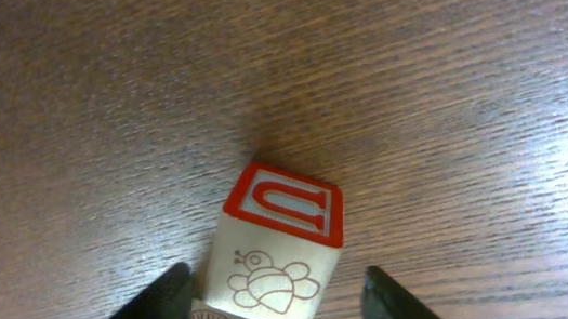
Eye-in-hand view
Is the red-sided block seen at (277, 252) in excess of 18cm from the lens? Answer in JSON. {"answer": false}
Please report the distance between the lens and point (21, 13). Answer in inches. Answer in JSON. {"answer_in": 3.9}
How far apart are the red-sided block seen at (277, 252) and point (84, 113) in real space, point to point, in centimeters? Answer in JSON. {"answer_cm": 7.6}
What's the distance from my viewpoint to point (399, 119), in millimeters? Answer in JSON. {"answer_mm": 97}
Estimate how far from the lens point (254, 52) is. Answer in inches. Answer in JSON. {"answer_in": 3.7}
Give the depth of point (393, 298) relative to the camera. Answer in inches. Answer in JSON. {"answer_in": 2.9}
